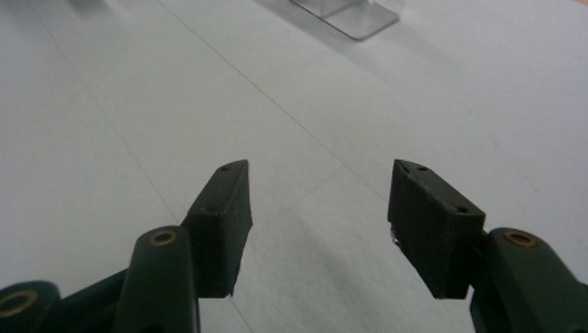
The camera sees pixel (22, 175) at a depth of 17.0 cm.
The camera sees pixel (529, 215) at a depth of 16.1 cm.
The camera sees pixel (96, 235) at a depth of 15.1 cm.
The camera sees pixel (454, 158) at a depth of 18.1 cm.
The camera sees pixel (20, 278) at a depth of 14.0 cm.
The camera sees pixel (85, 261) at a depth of 14.4 cm.
